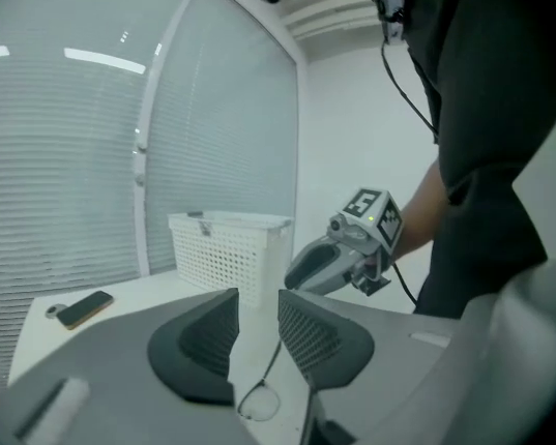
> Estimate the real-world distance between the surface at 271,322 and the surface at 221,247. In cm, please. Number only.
21.3
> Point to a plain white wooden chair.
Not in this picture.
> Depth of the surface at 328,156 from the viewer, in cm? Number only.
117.6
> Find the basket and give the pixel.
228,246
